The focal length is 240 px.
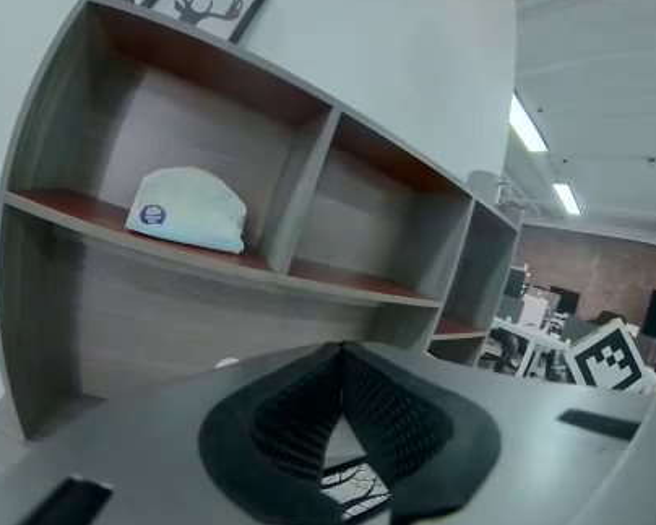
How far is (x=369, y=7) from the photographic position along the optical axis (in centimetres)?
33.1

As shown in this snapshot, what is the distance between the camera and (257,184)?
1.175 ft

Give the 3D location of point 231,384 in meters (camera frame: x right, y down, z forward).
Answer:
(-0.033, 0.043, 0.081)

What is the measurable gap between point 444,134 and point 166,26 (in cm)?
57.3

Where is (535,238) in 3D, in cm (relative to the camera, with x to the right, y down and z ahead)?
(387.3, -31.4, 372.0)

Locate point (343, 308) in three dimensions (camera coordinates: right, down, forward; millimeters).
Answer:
(30, 91, 492)

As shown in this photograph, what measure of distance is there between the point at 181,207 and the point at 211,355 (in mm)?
281

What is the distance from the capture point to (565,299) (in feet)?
9.669

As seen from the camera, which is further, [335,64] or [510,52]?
[510,52]

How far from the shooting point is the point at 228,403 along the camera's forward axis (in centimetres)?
6.8

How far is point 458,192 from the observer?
1.326 feet

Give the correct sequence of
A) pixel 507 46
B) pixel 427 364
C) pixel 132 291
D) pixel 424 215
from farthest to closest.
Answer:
pixel 507 46 → pixel 424 215 → pixel 132 291 → pixel 427 364

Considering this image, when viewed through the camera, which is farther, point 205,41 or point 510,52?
point 510,52

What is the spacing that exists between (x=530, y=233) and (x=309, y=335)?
5.141 metres

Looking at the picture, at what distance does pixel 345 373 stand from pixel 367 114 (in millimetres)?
445

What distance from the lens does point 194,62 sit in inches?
8.35

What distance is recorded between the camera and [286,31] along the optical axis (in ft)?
0.974

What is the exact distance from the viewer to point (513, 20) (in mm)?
536

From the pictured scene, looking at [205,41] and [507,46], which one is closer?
[205,41]

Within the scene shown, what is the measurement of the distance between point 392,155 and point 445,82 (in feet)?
1.163

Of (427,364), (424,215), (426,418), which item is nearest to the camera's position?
(426,418)

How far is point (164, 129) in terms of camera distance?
0.277 m

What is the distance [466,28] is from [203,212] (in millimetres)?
841
